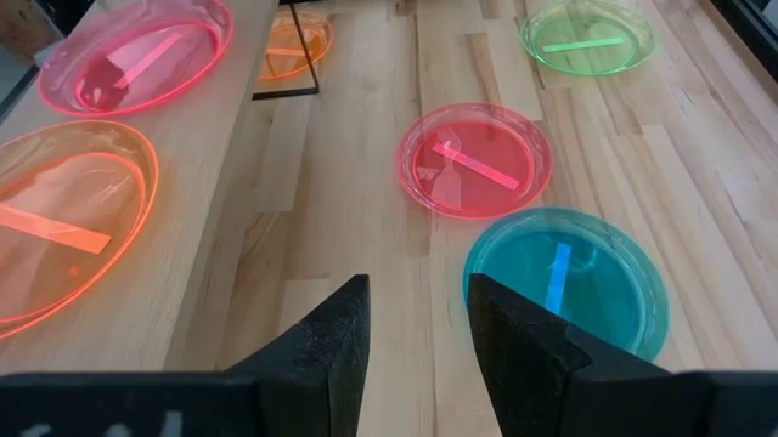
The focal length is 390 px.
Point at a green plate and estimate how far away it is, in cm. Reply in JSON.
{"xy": [590, 38], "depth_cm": 51.1}
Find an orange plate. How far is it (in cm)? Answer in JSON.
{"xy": [79, 169], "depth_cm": 26.3}
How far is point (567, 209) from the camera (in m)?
0.375
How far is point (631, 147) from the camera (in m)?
0.411
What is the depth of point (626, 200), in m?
0.376
